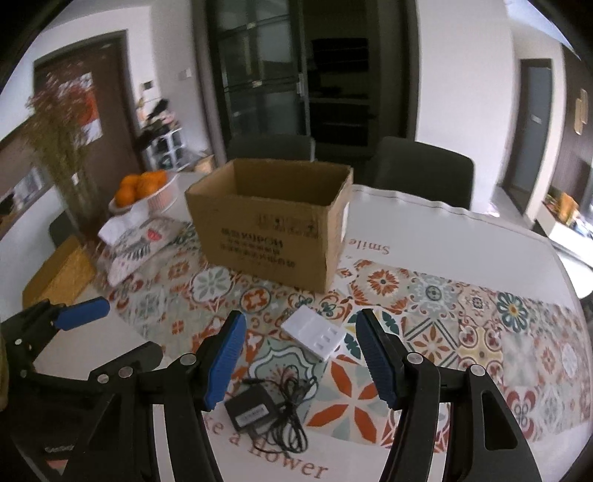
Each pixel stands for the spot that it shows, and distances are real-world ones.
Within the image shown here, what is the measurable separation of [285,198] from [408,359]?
0.383 meters

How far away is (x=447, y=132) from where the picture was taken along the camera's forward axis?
974mm

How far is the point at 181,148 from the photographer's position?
5.381 ft

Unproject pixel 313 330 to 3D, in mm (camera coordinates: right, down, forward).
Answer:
(17, 97, 283)

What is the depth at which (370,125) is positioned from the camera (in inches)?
53.06

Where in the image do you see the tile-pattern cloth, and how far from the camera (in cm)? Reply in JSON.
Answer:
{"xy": [463, 334], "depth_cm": 26.4}

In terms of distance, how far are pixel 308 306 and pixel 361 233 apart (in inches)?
8.13

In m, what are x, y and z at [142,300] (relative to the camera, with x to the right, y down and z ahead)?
(-0.297, 0.085, 0.352)

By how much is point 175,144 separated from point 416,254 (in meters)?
2.053

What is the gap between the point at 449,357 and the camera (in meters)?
0.244

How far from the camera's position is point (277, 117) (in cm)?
143.9

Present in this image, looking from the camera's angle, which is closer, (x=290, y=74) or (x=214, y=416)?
(x=214, y=416)

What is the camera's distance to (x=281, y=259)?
321 mm

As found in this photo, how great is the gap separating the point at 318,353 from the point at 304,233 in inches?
5.77

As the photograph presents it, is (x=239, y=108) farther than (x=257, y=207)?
Yes

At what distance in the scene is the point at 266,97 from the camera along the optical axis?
4.446ft

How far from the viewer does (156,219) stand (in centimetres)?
44.6

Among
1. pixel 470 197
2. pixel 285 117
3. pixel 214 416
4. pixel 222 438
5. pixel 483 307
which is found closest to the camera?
pixel 222 438
